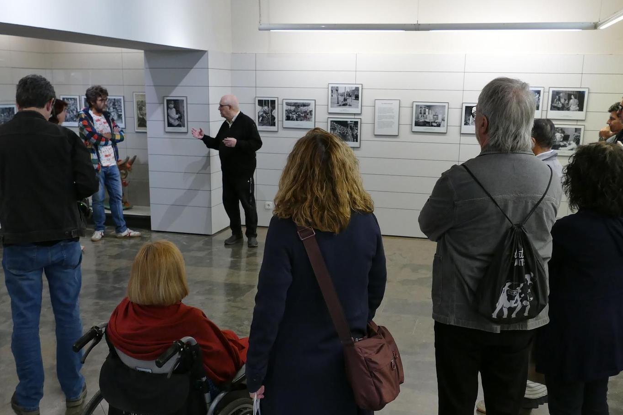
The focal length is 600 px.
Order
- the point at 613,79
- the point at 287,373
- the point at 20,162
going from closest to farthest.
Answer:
1. the point at 287,373
2. the point at 20,162
3. the point at 613,79

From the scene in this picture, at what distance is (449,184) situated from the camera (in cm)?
219

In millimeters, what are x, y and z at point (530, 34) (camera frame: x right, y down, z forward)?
(2682, -2116, 7423)

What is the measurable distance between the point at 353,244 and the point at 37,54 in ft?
25.2

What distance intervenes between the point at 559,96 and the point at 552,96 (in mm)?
87

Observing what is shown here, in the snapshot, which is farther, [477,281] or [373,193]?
[373,193]

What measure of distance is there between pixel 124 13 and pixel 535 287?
495 centimetres

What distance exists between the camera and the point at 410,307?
528 cm

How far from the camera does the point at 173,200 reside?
26.1 feet

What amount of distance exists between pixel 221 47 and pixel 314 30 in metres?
1.25

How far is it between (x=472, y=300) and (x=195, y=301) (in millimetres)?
3524

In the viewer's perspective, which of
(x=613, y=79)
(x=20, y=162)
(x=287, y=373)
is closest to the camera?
(x=287, y=373)

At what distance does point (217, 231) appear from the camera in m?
8.09

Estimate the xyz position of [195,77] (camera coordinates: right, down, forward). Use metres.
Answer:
(-1.46, -1.63, 7.61)

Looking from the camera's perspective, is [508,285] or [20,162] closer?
[508,285]

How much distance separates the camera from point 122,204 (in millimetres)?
8174

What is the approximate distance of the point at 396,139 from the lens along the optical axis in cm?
794

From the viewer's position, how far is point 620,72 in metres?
7.22

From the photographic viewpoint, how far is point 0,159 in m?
3.16

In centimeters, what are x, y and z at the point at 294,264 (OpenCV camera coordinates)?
(-5, 19, 193)

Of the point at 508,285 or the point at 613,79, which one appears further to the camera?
the point at 613,79

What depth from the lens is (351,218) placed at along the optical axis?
6.54 ft

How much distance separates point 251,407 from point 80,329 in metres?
1.49
